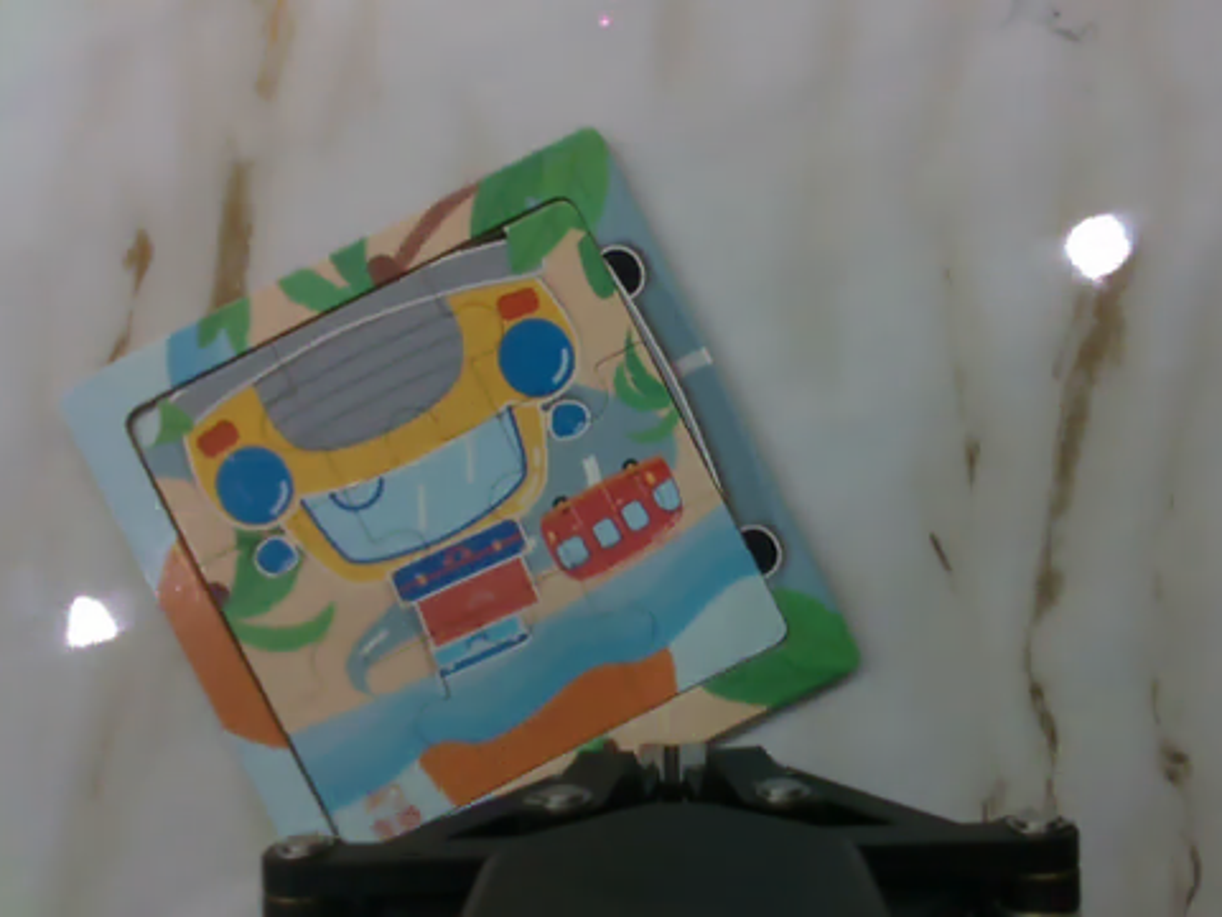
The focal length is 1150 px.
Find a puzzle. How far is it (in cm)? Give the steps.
Location: (434, 475)
Edge pixels: (192, 662), (727, 395)
Size in the image = √((727 - 192)² + (662 - 395)²) = 598 px
Real size ≈ 14.5 cm
Depth = focal length × real size / size in the image = 1150 × 14.5 / 598 = 27.9 cm
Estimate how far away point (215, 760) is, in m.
0.284
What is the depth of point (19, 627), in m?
0.284
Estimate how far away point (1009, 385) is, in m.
0.280
